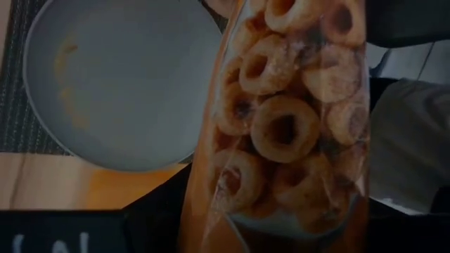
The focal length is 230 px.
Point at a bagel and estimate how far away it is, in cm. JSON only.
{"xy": [285, 130], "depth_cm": 5.5}
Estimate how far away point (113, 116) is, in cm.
31.9
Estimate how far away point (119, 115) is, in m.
0.324
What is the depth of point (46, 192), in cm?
30.0
